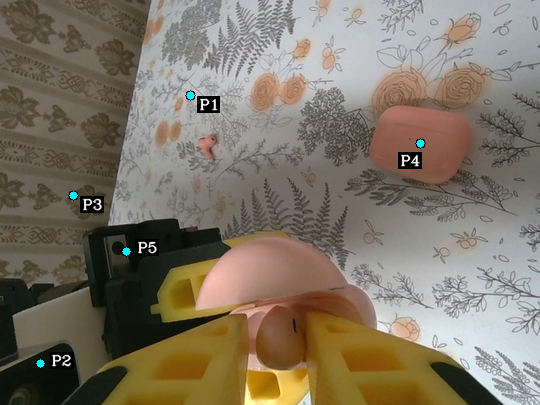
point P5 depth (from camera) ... 6 inches
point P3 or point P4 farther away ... Point P3
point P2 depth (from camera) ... 4 inches
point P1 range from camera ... 18 inches
